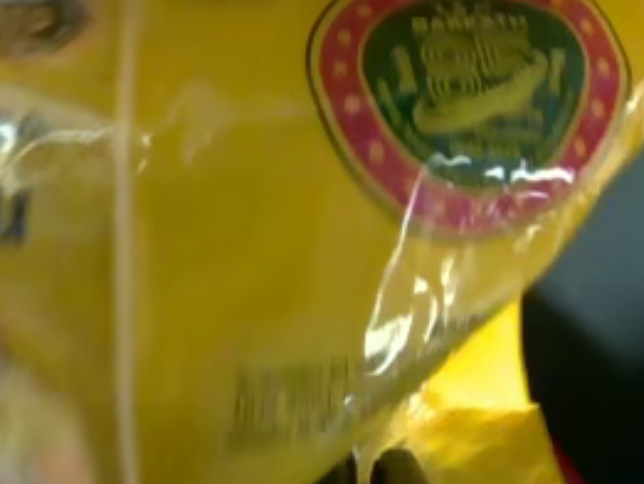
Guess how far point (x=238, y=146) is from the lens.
10.8 cm
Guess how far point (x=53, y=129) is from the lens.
11.3 cm
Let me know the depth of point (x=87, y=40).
11.6 cm
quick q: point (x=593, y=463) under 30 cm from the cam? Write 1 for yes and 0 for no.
1
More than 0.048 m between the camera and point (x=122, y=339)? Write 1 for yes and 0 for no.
1
